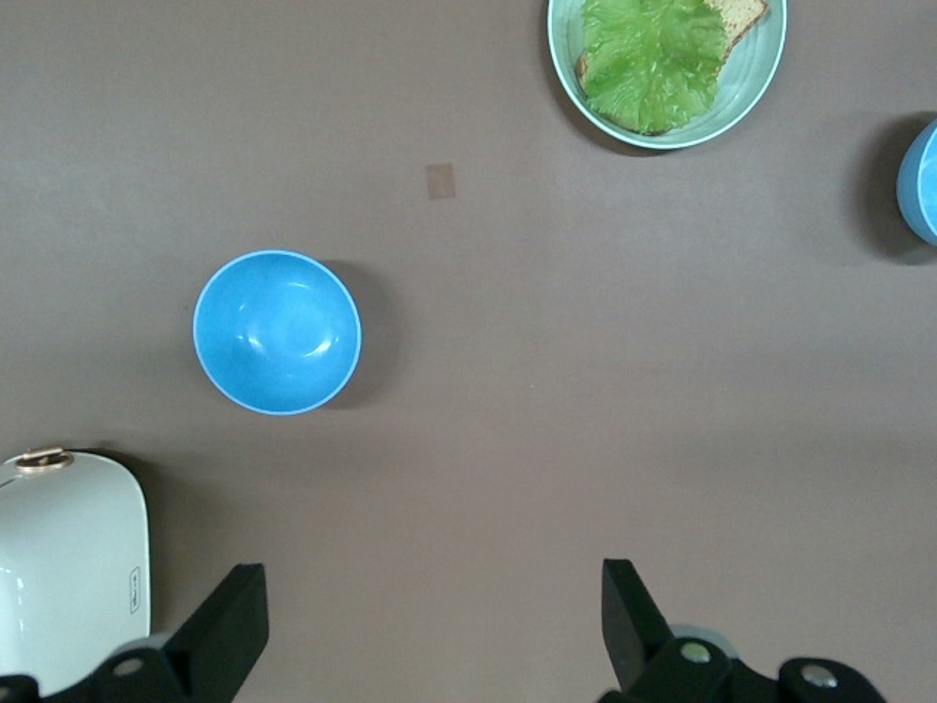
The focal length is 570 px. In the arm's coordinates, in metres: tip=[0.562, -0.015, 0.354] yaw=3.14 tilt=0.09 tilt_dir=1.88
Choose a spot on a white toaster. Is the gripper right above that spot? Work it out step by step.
White toaster: pixel (73, 508)
Spot straight below the gripper: (450, 357)
Error right in the image ≈ -0.295 m
Error up in the image ≈ -0.094 m
Image right, in the arm's axes = (cos(yaw), sin(yaw)) = (cos(3.14), sin(3.14)) = (-1.000, 0.002)
Image up, in the arm's axes = (-sin(yaw), cos(yaw)) = (-0.002, -1.000)
Move = error right × image right + error up × image up = -0.295 × (-1.000, 0.002) + (-0.094) × (-0.002, -1.000) = (0.295, 0.093) m
Goal = tip + move = (0.562, -0.015) + (0.295, 0.093) = (0.857, 0.078) m
Length of the move = √(0.295² + 0.093²) = 0.309 m
Lined up (within 0.02 m)? 0.309 ≥ 0.02, so no
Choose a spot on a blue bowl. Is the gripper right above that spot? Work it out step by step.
Blue bowl: pixel (278, 322)
Spot straight below the gripper: (450, 357)
Error right in the image ≈ -0.151 m
Error up in the image ≈ 0.037 m
Image right, in the arm's axes = (cos(yaw), sin(yaw)) = (cos(3.14), sin(3.14)) = (-1.000, 0.002)
Image up, in the arm's axes = (-sin(yaw), cos(yaw)) = (-0.002, -1.000)
Move = error right × image right + error up × image up = -0.151 × (-1.000, 0.002) + 0.037 × (-0.002, -1.000) = (0.151, -0.037) m
Goal = tip + move = (0.562, -0.015) + (0.151, -0.037) = (0.713, -0.052) m
Length of the move = √(0.151² + (-0.037)²) = 0.155 m
Lined up (within 0.02 m)? 0.155 ≥ 0.02, so no
